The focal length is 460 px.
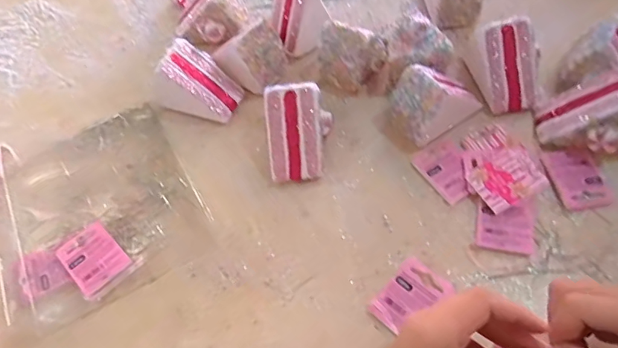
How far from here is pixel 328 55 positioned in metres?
0.480

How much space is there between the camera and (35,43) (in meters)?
0.574

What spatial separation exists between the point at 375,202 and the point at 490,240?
0.104 metres

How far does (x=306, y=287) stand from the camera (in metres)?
0.389

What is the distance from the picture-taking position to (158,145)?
1.562ft

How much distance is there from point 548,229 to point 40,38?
0.615 meters

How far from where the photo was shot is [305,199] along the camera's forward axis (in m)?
0.432

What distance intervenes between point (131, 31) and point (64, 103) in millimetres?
126

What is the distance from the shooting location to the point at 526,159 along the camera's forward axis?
0.423 m

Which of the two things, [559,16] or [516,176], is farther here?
[559,16]

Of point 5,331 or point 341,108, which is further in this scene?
point 341,108

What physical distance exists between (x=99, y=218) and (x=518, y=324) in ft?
1.180

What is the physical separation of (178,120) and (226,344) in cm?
24.0

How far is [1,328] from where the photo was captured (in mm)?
380

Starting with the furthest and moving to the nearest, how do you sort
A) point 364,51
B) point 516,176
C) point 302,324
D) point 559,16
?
point 559,16
point 364,51
point 516,176
point 302,324

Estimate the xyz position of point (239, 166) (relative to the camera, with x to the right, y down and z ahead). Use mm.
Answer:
(-69, -7, 455)

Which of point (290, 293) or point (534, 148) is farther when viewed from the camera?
point (534, 148)

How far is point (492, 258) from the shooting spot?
39.0cm

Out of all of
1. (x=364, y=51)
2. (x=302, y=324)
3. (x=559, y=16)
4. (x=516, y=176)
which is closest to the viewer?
(x=302, y=324)

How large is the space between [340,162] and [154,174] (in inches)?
7.27

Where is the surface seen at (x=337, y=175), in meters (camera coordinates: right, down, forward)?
(0.027, 0.001, 0.448)

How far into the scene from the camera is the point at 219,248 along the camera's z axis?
41.0 cm

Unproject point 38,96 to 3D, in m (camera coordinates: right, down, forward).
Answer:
(-0.308, -0.087, 0.524)
